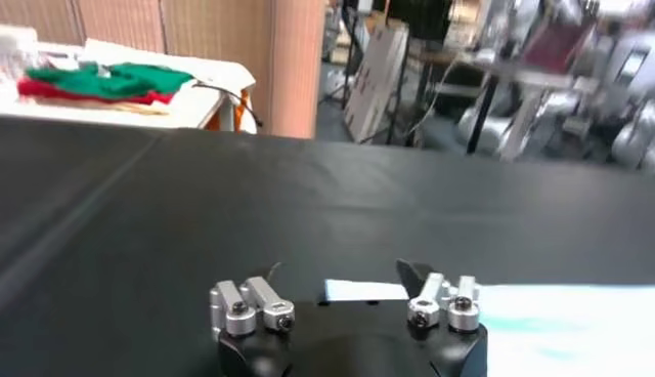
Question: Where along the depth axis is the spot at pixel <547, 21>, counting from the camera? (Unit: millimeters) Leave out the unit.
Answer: 1705

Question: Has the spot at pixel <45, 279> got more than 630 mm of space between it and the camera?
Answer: No.

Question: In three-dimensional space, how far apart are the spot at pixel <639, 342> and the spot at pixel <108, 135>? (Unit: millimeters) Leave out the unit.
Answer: 625

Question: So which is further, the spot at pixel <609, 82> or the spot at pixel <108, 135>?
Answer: spot at pixel <609, 82>

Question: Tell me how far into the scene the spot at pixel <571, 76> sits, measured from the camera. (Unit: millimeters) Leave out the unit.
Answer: 1513

